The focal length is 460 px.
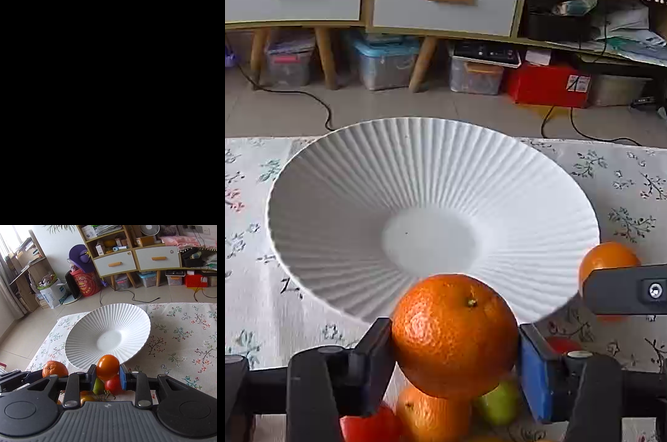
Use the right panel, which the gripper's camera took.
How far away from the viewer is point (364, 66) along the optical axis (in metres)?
1.176

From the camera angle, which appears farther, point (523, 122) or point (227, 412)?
point (523, 122)

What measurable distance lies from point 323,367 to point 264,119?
41.55 inches

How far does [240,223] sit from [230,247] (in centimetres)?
2.5

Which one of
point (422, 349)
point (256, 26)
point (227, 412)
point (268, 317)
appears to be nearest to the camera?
point (227, 412)

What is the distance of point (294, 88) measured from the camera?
1.154 meters

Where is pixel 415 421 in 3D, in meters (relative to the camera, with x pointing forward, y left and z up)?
(0.193, 0.014, -0.090)

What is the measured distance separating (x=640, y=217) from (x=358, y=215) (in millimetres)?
238

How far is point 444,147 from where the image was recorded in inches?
13.94

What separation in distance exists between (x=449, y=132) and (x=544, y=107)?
3.166ft

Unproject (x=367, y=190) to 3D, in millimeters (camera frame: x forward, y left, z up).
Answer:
(321, 55, 22)

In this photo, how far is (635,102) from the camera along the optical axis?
4.373 feet

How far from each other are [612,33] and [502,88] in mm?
359

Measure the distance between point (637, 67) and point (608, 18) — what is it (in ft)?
0.640

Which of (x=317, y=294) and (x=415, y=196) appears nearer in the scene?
(x=317, y=294)

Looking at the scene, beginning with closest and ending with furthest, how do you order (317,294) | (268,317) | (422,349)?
(422,349), (317,294), (268,317)

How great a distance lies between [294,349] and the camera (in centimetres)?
23.8

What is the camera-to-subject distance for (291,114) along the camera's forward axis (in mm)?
1059

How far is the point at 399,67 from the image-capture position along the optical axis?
1.181 meters

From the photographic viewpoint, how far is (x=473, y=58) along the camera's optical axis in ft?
3.819

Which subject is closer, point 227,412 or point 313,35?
point 227,412

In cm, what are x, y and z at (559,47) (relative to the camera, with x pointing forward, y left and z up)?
(115.0, -30.2, 46.6)

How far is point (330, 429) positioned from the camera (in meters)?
0.071
